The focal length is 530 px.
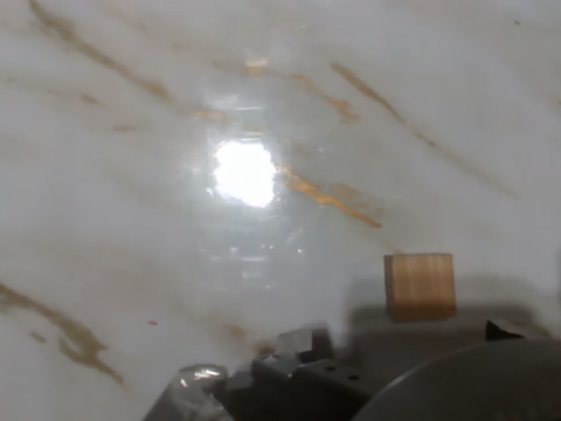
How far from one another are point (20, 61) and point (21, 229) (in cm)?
9.2

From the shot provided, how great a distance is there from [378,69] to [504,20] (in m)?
0.075

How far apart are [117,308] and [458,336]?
0.183 m

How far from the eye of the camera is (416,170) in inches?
11.25

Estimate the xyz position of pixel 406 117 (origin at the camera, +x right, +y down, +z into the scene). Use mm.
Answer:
(69, -51, 288)

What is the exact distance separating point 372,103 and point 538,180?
100 mm

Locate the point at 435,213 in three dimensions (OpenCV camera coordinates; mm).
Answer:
(84, 2, 284)

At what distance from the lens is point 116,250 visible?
11.37 inches

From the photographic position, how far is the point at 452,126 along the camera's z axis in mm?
287

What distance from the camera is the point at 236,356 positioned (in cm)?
28.2

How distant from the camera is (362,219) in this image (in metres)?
0.285

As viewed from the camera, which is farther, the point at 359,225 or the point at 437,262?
the point at 359,225

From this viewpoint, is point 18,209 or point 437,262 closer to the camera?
point 437,262

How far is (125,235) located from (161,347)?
6.3 cm

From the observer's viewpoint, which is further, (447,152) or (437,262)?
(447,152)

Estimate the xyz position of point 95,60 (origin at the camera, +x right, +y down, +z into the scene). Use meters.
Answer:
(-0.101, -0.082, 0.297)

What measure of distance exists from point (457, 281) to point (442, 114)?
9.1 cm

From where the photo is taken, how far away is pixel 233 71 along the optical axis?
29.3 centimetres

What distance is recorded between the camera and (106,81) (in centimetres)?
29.6

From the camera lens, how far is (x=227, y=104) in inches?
11.51

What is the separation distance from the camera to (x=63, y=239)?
0.953 feet
